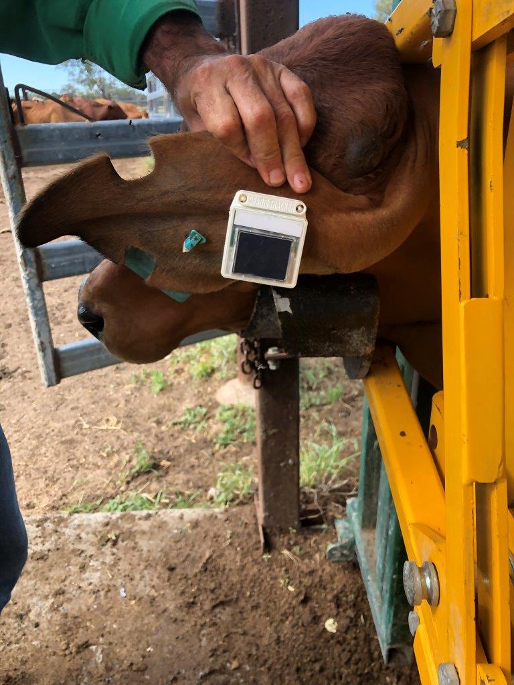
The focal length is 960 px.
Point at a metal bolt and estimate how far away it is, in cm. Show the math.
Position in the image: (421, 582)
Edges: (412, 561), (430, 605)
Apparent span = sqrt((430 - 412)^2 + (605 - 561)^2) = 48 px
Actual span: about 4.4 cm
Depth = focal length * actual span / apparent span = 960 * 4.4 / 48 = 88.0 cm
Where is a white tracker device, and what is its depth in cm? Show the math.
Position in the image: (264, 239)
Edges: (260, 282), (268, 195)
Apparent span = sqrt((268 - 260)^2 + (282 - 195)^2) = 87 px
Actual span: about 7.6 cm
Depth = focal length * actual span / apparent span = 960 * 7.6 / 87 = 83.9 cm
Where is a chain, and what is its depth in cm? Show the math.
Position in the image: (253, 360)
Edges: (247, 338), (258, 388)
Apparent span = sqrt((258 - 247)^2 + (388 - 338)^2) = 51 px
Actual span: about 7.1 cm
Depth = focal length * actual span / apparent span = 960 * 7.1 / 51 = 133.6 cm
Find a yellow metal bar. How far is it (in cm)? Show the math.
Position in the image: (454, 342)
Edges: (458, 7), (463, 683)
Apparent span = sqrt((463 - 458)^2 + (683 - 7)^2) = 676 px
Actual span: about 56.1 cm
Depth = focal length * actual span / apparent span = 960 * 56.1 / 676 = 79.7 cm
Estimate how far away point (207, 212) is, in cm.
84.9
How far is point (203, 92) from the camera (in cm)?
84.8
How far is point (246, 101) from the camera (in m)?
0.817
